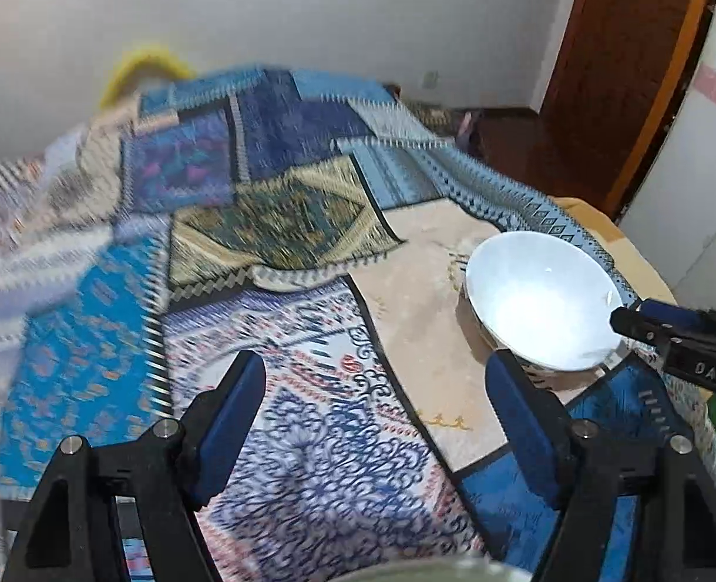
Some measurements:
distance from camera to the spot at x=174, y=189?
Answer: 402 mm
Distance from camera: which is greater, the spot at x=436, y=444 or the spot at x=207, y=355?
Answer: the spot at x=207, y=355
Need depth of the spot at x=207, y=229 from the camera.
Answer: 348 mm
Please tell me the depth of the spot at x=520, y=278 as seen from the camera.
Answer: 305 mm
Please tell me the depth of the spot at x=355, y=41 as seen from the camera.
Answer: 1228 mm
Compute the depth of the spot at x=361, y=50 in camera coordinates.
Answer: 1274 mm
